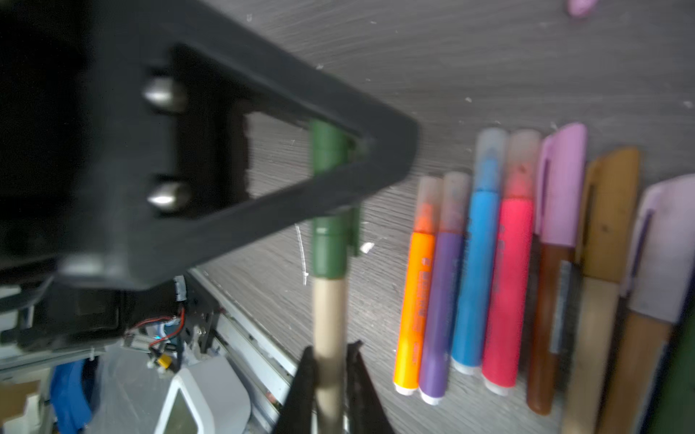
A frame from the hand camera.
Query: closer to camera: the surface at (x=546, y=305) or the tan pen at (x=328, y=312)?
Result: Looks like the tan pen at (x=328, y=312).
